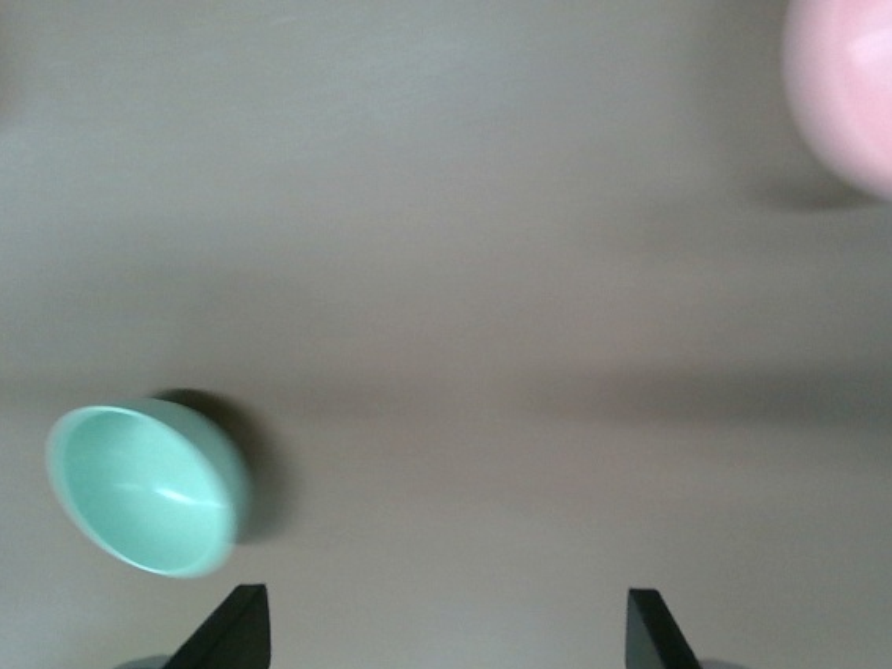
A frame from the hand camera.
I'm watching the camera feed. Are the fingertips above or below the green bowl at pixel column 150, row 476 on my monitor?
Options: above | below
below
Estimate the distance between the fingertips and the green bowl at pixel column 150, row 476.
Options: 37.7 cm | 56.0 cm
37.7 cm
